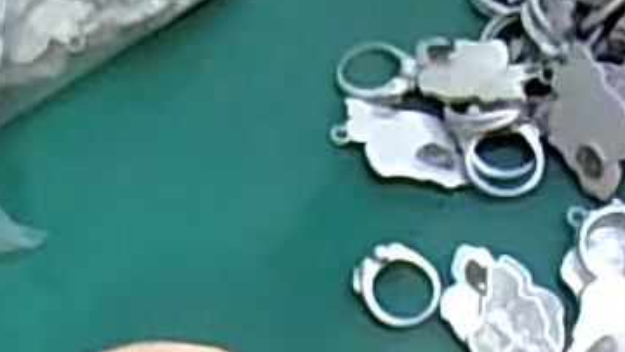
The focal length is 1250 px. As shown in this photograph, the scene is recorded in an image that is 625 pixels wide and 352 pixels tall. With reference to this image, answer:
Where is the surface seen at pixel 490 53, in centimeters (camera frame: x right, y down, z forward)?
(4.9, -3.4, 34.2)

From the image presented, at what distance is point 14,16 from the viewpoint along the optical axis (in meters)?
0.34

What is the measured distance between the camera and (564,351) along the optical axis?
29.8 cm

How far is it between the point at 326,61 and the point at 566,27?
0.07 metres

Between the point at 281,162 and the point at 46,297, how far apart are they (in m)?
0.07

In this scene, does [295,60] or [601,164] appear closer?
[601,164]

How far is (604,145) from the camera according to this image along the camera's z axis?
0.32 metres

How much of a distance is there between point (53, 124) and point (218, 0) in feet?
0.20

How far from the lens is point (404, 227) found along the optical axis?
0.33 metres

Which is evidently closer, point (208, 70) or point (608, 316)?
point (608, 316)

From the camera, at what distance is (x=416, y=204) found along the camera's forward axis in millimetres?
328

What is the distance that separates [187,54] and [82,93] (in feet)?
0.10

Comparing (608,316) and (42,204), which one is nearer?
(608,316)

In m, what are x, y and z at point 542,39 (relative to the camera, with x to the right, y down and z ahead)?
(0.061, -0.036, 0.331)

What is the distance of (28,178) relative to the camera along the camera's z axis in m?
0.34

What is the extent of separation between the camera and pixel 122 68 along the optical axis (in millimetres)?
360

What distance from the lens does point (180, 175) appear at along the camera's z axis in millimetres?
342

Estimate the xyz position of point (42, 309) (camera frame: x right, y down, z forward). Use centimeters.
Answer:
(-6.9, 3.4, 31.9)

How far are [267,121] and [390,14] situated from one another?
49 mm

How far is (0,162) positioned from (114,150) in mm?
31

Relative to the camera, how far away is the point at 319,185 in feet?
1.10
